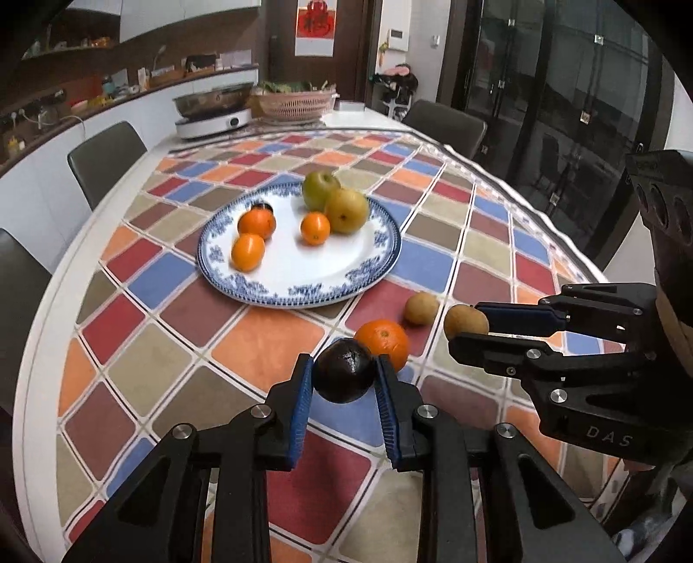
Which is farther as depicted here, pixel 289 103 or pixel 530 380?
pixel 289 103

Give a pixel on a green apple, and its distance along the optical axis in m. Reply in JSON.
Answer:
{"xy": [320, 190], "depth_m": 0.288}

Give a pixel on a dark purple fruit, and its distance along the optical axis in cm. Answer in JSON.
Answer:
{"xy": [344, 376], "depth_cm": 10.0}

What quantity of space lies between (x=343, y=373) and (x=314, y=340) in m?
0.10

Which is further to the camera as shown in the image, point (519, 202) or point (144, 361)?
point (519, 202)

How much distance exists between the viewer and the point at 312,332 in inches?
8.03

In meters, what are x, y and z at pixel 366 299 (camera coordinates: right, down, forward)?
(0.020, 0.004, 0.230)

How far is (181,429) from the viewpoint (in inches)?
2.46

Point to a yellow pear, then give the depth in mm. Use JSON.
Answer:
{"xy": [346, 211], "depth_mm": 264}

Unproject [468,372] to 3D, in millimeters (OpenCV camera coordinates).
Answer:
(98, 61, 186)

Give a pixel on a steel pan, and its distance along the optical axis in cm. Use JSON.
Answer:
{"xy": [212, 101], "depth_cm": 52.2}

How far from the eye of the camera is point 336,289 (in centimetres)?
21.9

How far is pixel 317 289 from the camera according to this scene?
0.716ft

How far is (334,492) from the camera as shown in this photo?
12.7 cm

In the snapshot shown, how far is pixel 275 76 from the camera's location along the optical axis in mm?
1605

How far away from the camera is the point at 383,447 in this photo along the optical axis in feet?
0.49

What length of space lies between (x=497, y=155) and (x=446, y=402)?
5.717 ft

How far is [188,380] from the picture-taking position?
0.17m

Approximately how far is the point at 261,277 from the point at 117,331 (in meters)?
0.16

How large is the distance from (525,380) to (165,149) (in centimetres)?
88.2

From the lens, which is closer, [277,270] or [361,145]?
[277,270]

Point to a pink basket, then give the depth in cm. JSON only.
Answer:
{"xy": [296, 104], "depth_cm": 58.8}

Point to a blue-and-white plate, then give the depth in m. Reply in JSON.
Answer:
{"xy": [303, 294], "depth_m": 0.213}
